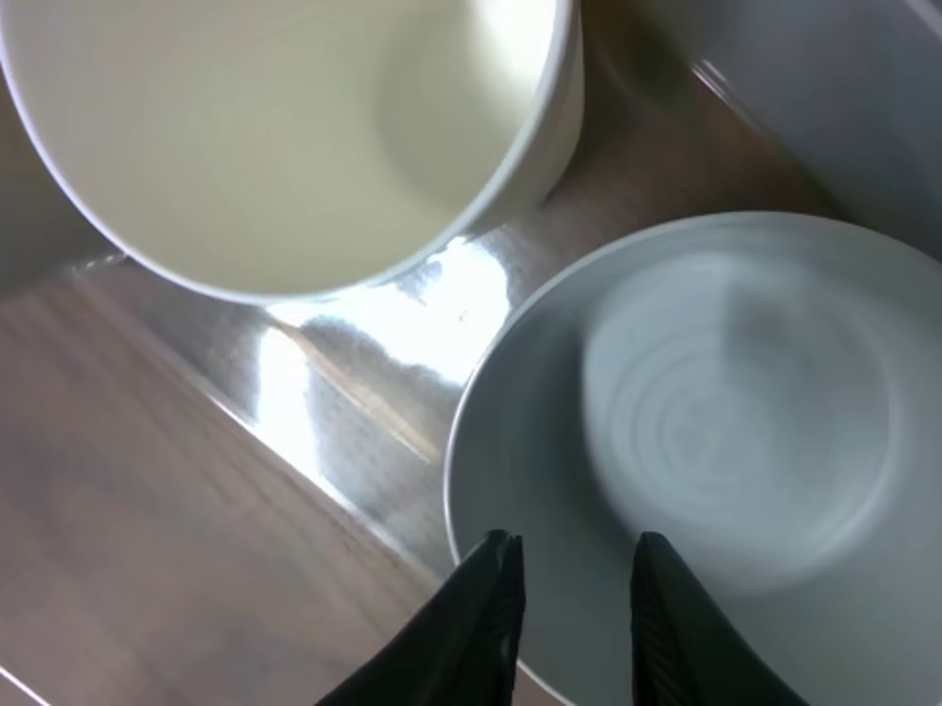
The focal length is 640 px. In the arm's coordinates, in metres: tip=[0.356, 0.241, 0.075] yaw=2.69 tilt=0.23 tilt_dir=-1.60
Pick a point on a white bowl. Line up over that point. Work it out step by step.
White bowl: pixel (756, 393)
Where the gripper would land: (598, 417)
Gap right in the image ≈ 0.042 m
Gap up in the image ≈ 0.008 m
Image right, in the arm's axes = (cos(yaw), sin(yaw)) = (cos(2.69), sin(2.69)) = (-0.900, 0.436)
Image up, in the arm's axes = (-sin(yaw), cos(yaw)) = (-0.436, -0.900)
Move = gap right · image right + gap up · image up = 0.042 · (-0.900, 0.436) + 0.008 · (-0.436, -0.900) = (-0.041, 0.011) m
Target = tip + move = (0.356, 0.241) + (-0.041, 0.011) = (0.315, 0.252) m
Length of the move = √((-0.041)² + 0.011²) = 0.042 m
Lined up to begin with (within 0.02 m)? 0.042 ≥ 0.02, so no
